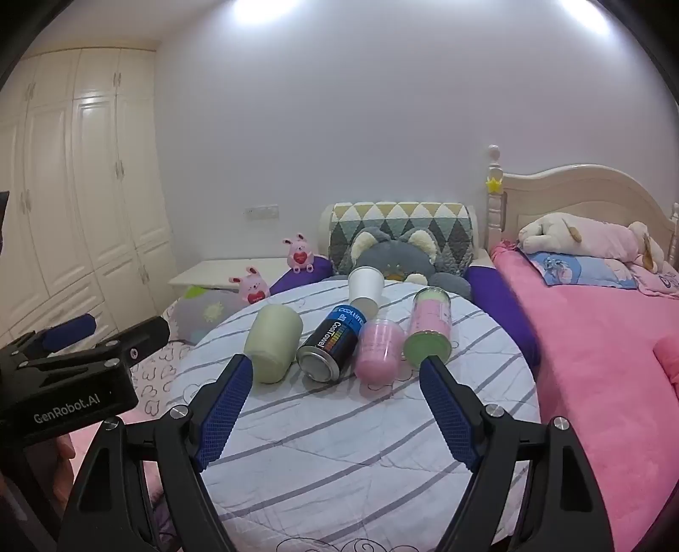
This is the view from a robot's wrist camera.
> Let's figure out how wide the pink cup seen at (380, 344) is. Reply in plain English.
About 55 millimetres, judging by the image.
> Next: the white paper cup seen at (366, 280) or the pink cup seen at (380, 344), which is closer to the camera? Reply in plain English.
That would be the pink cup.
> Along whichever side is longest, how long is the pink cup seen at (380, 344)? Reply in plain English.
Roughly 86 millimetres.
